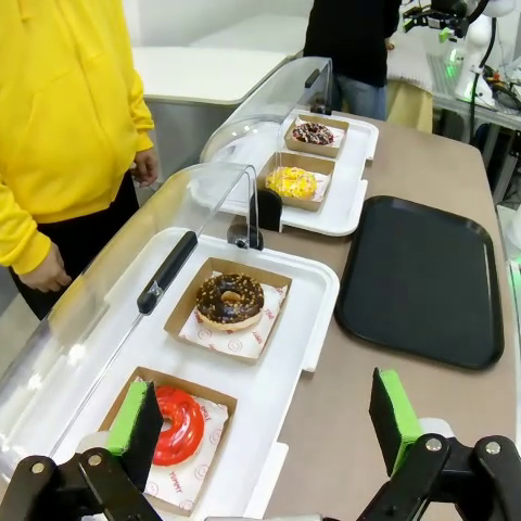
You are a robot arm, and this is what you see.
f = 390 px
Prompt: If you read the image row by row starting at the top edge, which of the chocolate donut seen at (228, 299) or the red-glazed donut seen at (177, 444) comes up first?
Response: The chocolate donut.

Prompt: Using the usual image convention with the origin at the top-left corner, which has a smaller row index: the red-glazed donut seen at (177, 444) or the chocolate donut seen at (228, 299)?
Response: The chocolate donut.

